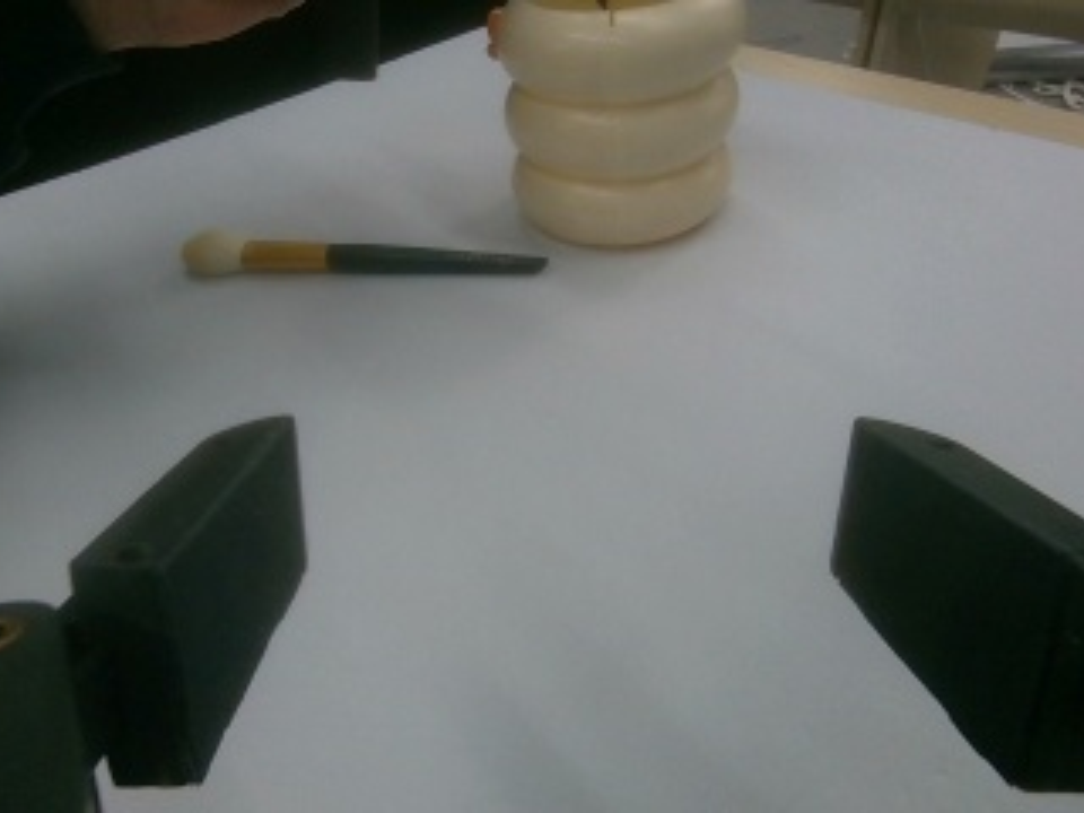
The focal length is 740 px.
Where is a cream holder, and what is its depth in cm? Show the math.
Location: (624, 99)
Opposite edges: (509, 123), (730, 123)
Apparent size = 730 - 509 = 221 px
Actual size ~ 9.1 cm
Depth = focal length * actual size / apparent size = 740 * 9.1 / 221 = 30.5 cm
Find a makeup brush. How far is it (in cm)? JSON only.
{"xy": [218, 252], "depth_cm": 35.2}
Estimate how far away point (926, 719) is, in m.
0.170
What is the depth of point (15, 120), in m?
0.262
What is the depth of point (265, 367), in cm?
29.8
